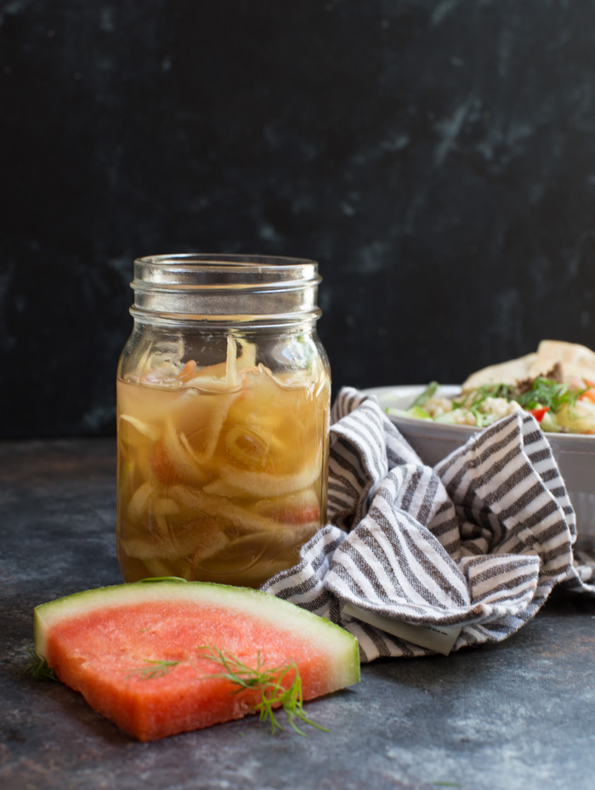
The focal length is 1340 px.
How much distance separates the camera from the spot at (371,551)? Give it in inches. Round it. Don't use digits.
Twenty inches
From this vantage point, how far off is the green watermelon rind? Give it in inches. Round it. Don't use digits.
Nineteen inches
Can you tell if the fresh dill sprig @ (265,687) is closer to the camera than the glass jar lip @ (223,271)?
Yes
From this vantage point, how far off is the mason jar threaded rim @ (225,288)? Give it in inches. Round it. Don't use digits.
Twenty inches
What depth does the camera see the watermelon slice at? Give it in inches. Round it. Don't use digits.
Eighteen inches
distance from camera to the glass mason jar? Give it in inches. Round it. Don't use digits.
Twenty inches
